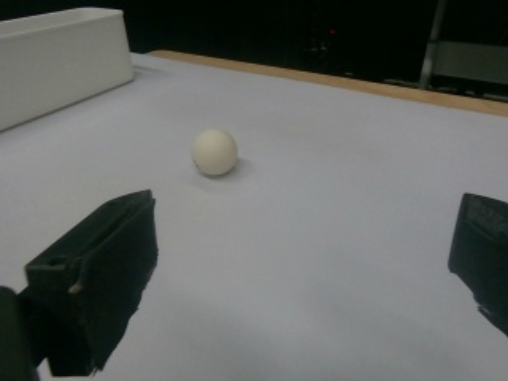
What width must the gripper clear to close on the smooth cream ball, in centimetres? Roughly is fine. 4 cm
